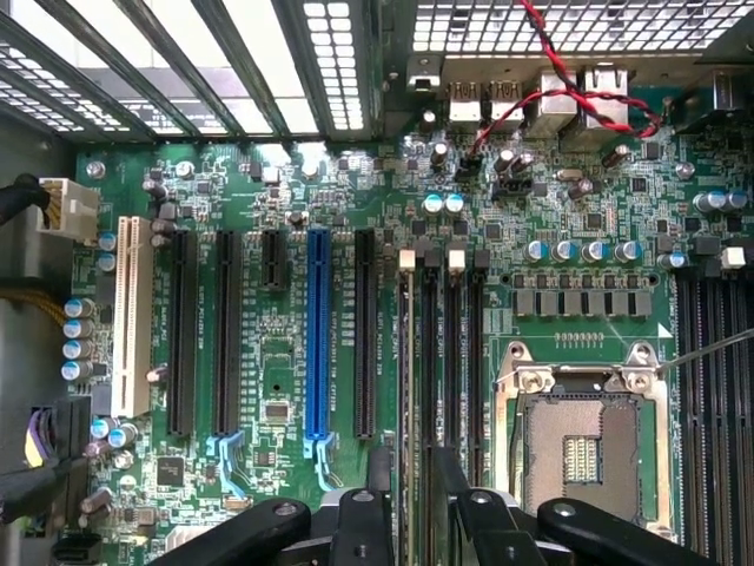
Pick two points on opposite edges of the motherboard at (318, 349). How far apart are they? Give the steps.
Real size: about 27.8 cm
Opposite edges: (69, 353), (702, 343)
Size in pixels = sqrt((702 - 69)^2 + (353 - 343)^2) = 633 px
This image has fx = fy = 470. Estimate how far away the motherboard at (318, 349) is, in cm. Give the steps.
Distance = focal length * real size / size in pixels = 470 * 27.8 / 633 = 20.6 cm
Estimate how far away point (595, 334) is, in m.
0.206
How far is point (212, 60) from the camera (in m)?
0.149
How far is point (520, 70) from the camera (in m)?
0.185
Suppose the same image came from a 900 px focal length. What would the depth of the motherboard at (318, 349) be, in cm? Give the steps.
Distance = focal length * real size / size in pixels = 900 * 27.8 / 633 = 39.5 cm
